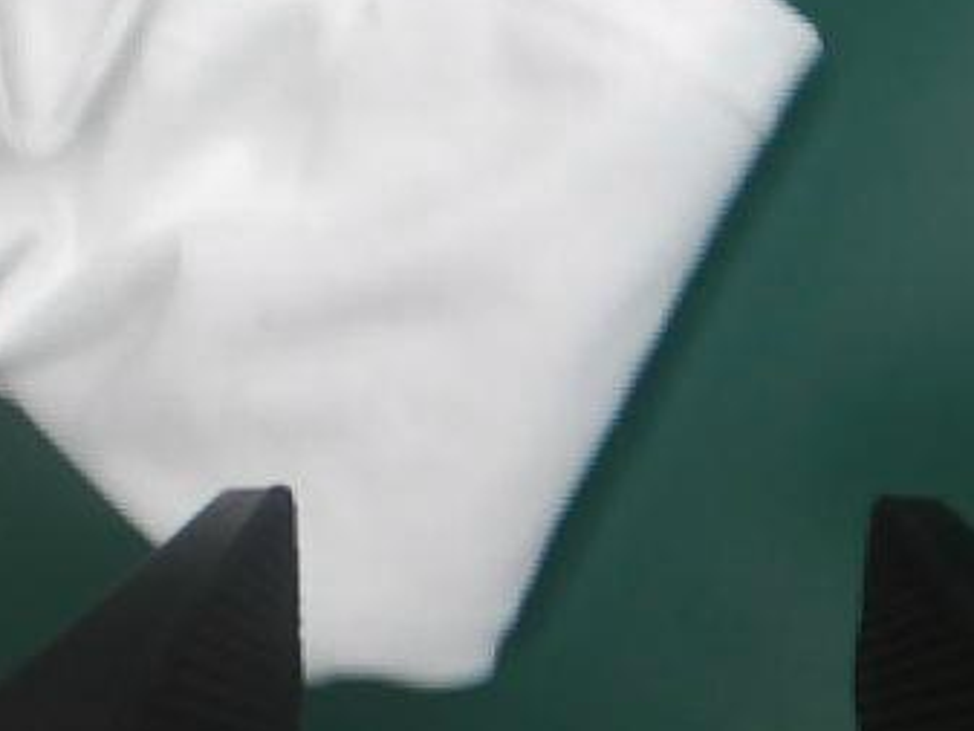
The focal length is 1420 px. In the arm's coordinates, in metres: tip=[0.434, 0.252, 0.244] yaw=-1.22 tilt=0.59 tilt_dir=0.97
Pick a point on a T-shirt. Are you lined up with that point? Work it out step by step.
T-shirt: pixel (223, 200)
Going straight down, the gripper lands at: (863, 482)
Error right in the picture ≈ -0.128 m
Error up in the picture ≈ 0.053 m
Picture right, in the arm's axes = (cos(yaw), sin(yaw)) = (cos(-1.22), sin(-1.22)) = (0.344, -0.939)
Picture up, in the arm's axes = (-sin(yaw), cos(yaw)) = (0.939, 0.344)
Move = error right × picture right + error up × picture up = -0.128 × (0.344, -0.939) + 0.053 × (0.939, 0.344) = (0.006, 0.138) m
Target = tip + move = (0.434, 0.252) + (0.006, 0.138) = (0.440, 0.390) m
Length of the move = √(0.006² + 0.138²) = 0.138 m
Lined up (within 0.02 m)? 0.138 ≥ 0.02, so no
